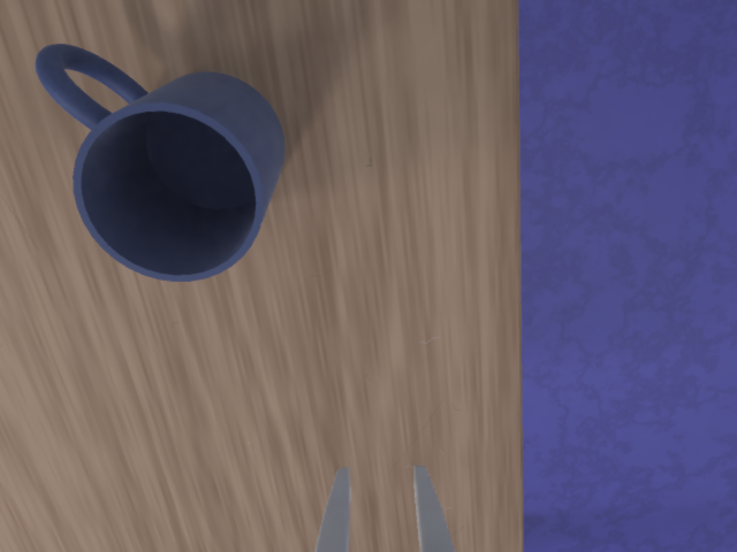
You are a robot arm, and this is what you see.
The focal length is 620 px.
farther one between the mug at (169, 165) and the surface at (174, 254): The mug at (169, 165)
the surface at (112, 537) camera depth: 0.427 m
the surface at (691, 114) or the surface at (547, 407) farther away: The surface at (547, 407)
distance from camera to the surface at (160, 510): 0.417 m
